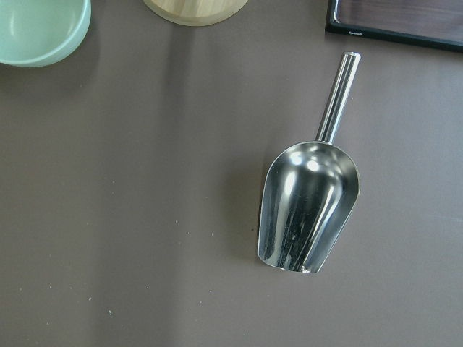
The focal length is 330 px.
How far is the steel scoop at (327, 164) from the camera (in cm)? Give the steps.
True size ≈ 7.8 cm
Edge pixels: (288, 149), (359, 177)
Size in pixels = √((359 − 288)² + (177 − 149)²) = 76 px
Depth = focal length × true size / size in pixels = 330 × 7.8 / 76 = 33.9 cm
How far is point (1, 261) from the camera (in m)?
0.370
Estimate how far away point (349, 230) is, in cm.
38.4
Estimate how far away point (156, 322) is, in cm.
37.3
